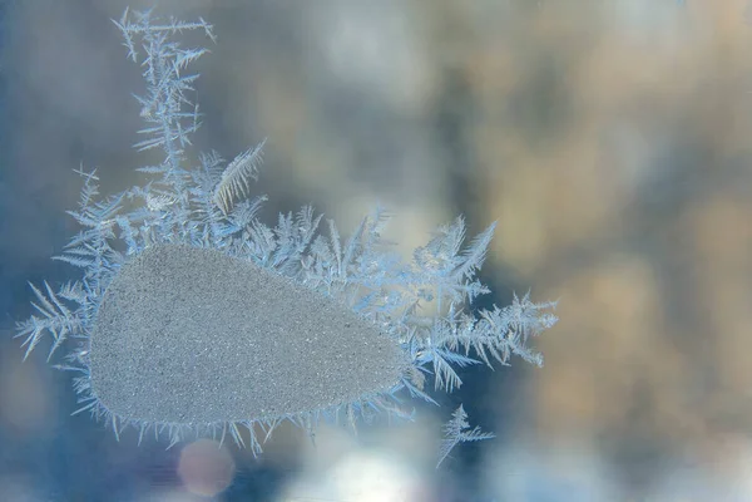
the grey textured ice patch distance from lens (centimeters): 4.8
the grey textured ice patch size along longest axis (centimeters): 3.0
